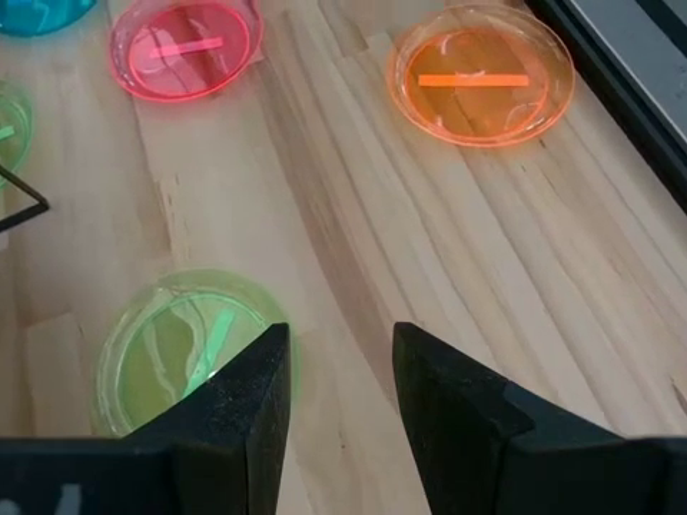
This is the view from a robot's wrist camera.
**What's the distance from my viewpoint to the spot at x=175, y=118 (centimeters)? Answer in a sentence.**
It's roughly 42.8 cm from the lens.

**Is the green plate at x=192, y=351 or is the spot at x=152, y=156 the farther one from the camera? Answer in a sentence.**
The farther one is the spot at x=152, y=156.

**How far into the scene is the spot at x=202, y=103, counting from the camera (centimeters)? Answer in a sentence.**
The depth is 43.2 cm.

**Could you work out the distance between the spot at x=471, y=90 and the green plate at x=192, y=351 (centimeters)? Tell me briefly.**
Looks like 32.9 cm.

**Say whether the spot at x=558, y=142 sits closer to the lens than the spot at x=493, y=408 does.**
no

